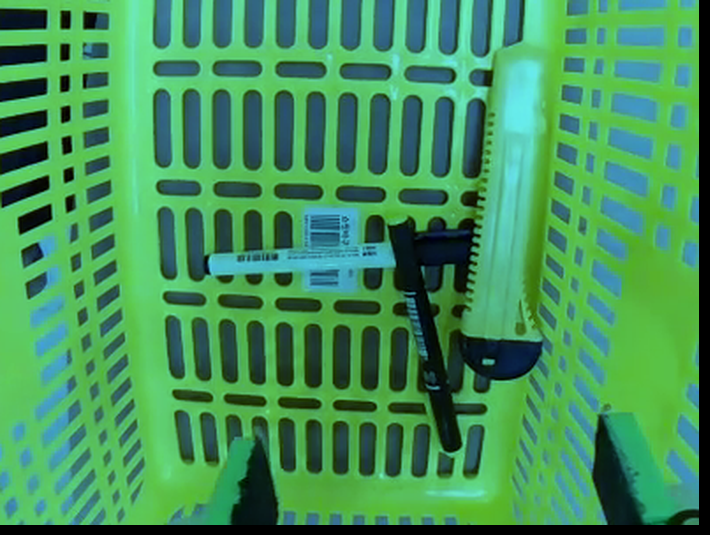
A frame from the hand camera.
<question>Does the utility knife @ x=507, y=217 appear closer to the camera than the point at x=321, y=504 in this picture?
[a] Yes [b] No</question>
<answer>[a]</answer>
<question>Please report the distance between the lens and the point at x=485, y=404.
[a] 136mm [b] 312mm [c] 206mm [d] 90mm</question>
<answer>[b]</answer>
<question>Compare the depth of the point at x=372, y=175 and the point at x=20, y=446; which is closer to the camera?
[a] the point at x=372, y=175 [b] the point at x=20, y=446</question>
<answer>[b]</answer>
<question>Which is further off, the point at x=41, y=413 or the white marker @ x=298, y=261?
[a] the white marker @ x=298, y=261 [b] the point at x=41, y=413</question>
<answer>[a]</answer>
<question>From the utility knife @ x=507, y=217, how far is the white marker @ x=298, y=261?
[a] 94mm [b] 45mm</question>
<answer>[a]</answer>
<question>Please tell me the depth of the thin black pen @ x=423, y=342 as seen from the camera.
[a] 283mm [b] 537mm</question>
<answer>[a]</answer>
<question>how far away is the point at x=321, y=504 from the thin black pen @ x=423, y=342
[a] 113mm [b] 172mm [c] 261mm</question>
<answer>[a]</answer>
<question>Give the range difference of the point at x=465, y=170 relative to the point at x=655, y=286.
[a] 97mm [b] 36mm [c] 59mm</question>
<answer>[a]</answer>
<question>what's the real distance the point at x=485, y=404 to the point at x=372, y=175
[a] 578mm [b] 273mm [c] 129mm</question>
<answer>[c]</answer>
